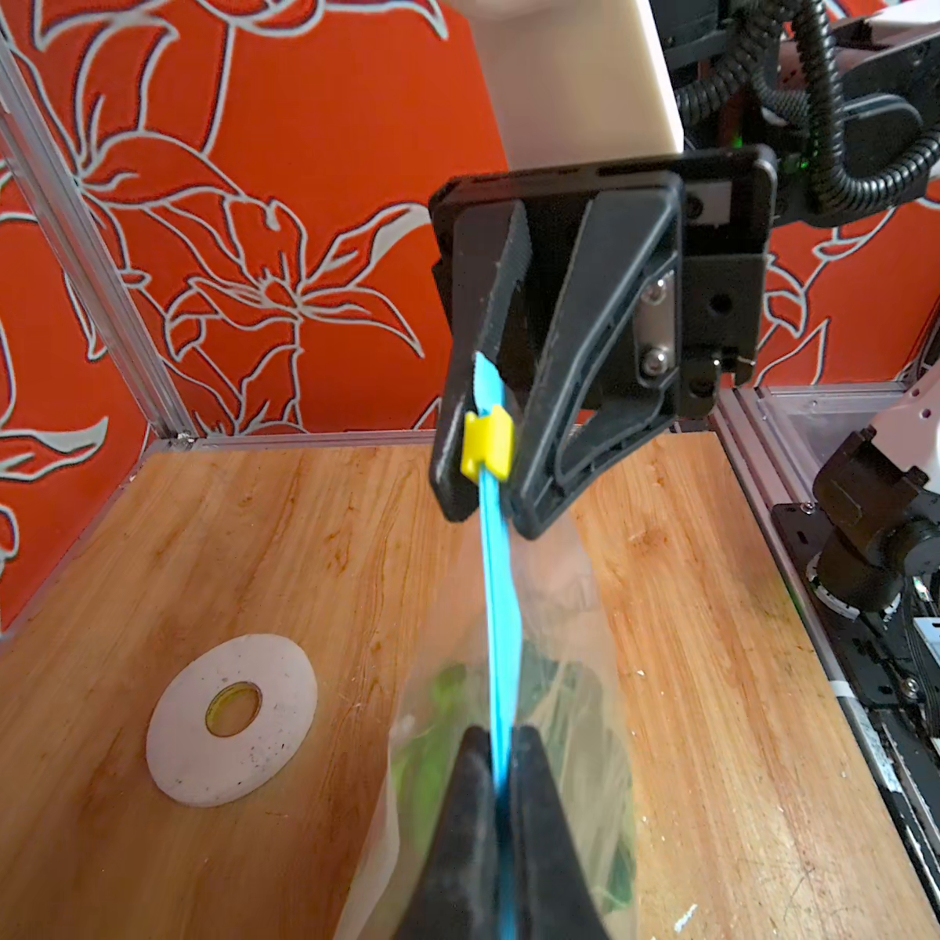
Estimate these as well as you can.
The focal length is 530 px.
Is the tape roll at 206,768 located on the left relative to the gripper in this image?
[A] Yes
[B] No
[A] Yes

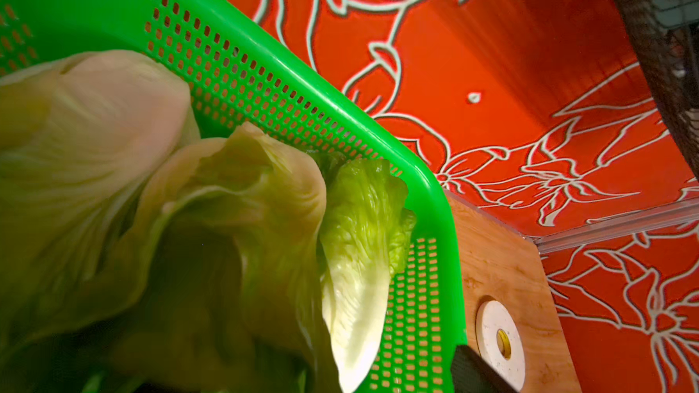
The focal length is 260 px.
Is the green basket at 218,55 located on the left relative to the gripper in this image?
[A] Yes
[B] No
[A] Yes

